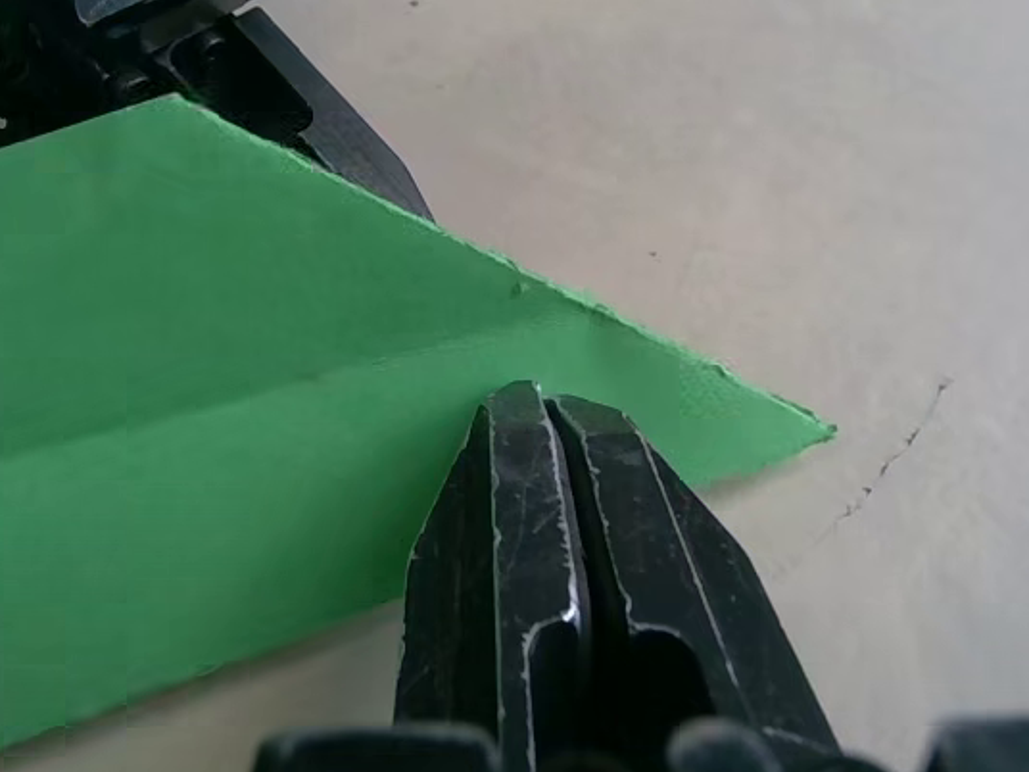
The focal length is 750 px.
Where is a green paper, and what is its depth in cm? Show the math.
Position in the image: (185, 373)
Opposite edges: (172, 101), (357, 609)
Size in the image = sqrt((357 - 172)^2 + (609 - 101)^2) = 541 px
True size ≈ 6.9 cm
Depth = focal length * true size / size in the image = 750 * 6.9 / 541 = 9.6 cm
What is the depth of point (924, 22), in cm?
16.5
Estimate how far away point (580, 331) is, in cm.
10.5
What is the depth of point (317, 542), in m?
0.10
